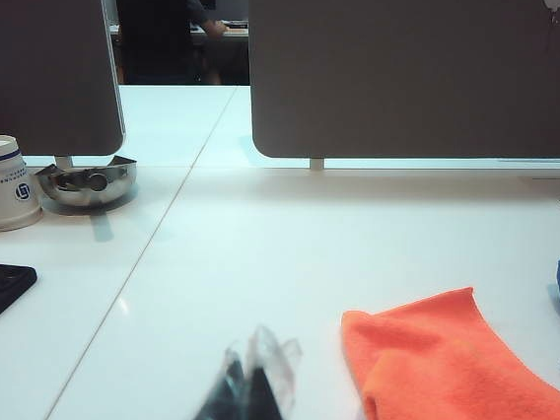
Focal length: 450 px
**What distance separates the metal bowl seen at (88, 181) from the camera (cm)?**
55.8 centimetres

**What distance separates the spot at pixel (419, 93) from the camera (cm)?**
65.3 centimetres

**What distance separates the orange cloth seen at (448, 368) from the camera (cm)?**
30.6 centimetres

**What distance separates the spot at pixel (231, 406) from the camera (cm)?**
8.3 centimetres

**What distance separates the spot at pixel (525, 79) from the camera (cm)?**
64.0 centimetres

